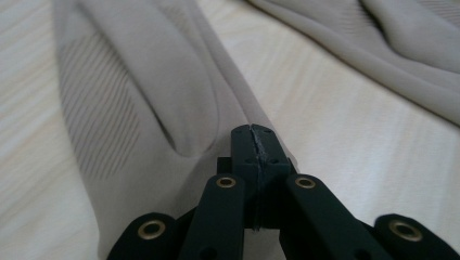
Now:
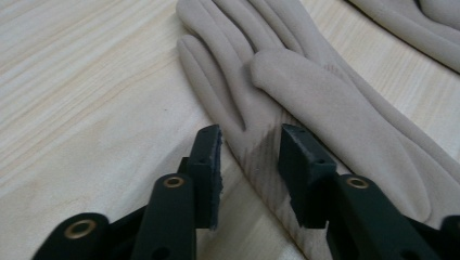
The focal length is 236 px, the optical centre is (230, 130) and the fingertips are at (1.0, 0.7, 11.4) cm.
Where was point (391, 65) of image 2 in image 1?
[362, 110]
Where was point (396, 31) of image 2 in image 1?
[364, 70]
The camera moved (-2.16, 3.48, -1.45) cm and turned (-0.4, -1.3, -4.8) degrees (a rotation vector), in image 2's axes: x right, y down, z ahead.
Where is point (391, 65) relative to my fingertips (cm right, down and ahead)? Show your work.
In image 1: (362, 110)
Lens distortion: small
Corrected for the turn = (362, 110) rotated by (0.4, 1.3, 4.8) degrees = (370, 120)
Disparity in y = 120 - 65 = 55 px
Pixels from centre = 120 - 130 = -10 px
Depth = (focal length * move down - pixels from centre * move ahead) / disparity = (236 * 3.48 - (-10) * (-1.45)) / 55 = (821.28 - 14.5) / 55 = 806.78 / 55 = 14.7 cm
Right of the camera = (x - centre x) * depth / focal length = (391 - 230) * 14.7 / 236 = 10.0 cm
Down from the camera = (y - centre y) * depth / focal length = (65 - 130) * 14.7 / 236 = -4.0 cm
From the fingertips = (right, down, depth) - fingertips = (10.0, -4.0, 14.7) - (1.0, 0.7, 11.4) = (9.0, -4.7, 3.3) cm
Is that point where the fingertips would close? no
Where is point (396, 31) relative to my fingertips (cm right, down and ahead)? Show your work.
In image 1: (364, 70)
Lens distortion: small
Corrected for the turn = (364, 70) rotated by (0.4, 1.3, 4.8) degrees = (376, 79)
Disparity in y = 79 - 31 = 48 px
Pixels from centre = 79 - 130 = -51 px
Depth = (focal length * move down - pixels from centre * move ahead) / disparity = (236 * 3.48 - (-51) * (-1.45)) / 48 = (821.28 - 73.95) / 48 = 747.33 / 48 = 15.6 cm
Right of the camera = (x - centre x) * depth / focal length = (396 - 230) * 15.6 / 236 = 11.0 cm
Down from the camera = (y - centre y) * depth / focal length = (31 - 130) * 15.6 / 236 = -6.5 cm
From the fingertips = (right, down, depth) - fingertips = (11.0, -6.5, 15.6) - (1.0, 0.7, 11.4) = (10.0, -7.2, 4.2) cm
Is that point where the fingertips would close? no
